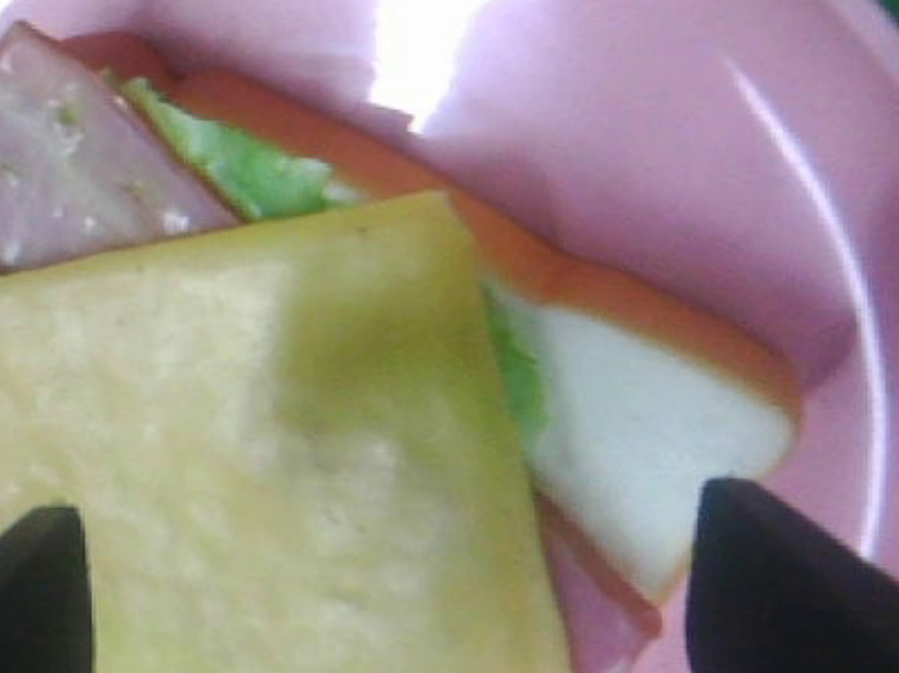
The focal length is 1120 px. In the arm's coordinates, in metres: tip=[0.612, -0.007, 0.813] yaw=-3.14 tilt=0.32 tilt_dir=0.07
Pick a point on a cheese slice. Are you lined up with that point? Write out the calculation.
Cheese slice: pixel (265, 403)
Where the gripper would land: (444, 434)
Error right in the image ≈ -0.025 m
Error up in the image ≈ 0.000 m
Image right, in the arm's axes = (cos(yaw), sin(yaw)) = (cos(-3.14), sin(-3.14)) = (-1.000, -0.002)
Image up, in the arm's axes = (-sin(yaw), cos(yaw)) = (0.002, -1.000)
Move = error right · image right + error up · image up = -0.025 · (-1.000, -0.002) + 0.000 · (0.002, -1.000) = (0.025, 0.000) m
New position = tip + move = (0.612, -0.007) + (0.025, 0.000) = (0.637, -0.007) m
Distance to move = √(0.025² + 0.000²) = 0.025 m
Lined up (within 0.02 m)? 0.025 ≥ 0.02, so no
